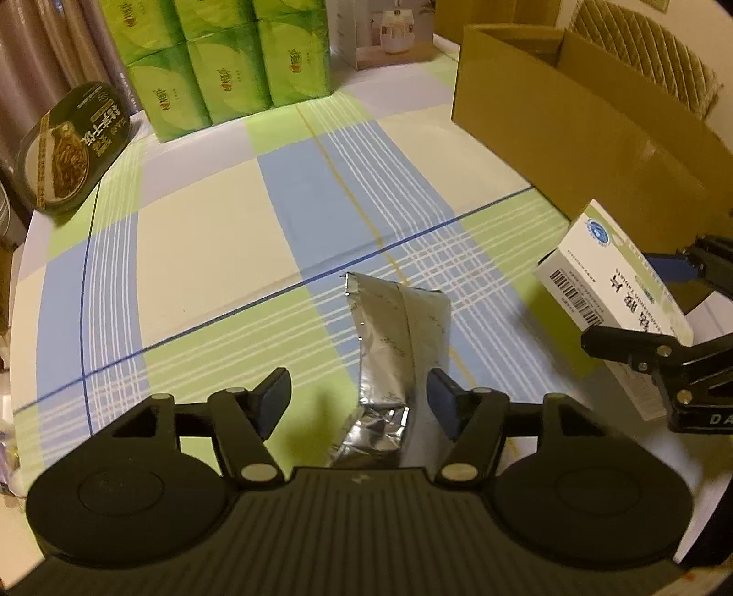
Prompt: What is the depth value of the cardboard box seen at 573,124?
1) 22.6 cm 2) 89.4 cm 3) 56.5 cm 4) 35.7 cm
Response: 1

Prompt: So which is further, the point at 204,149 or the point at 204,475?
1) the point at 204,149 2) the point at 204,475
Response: 1

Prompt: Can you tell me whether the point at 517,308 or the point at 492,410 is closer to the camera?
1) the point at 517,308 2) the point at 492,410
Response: 2

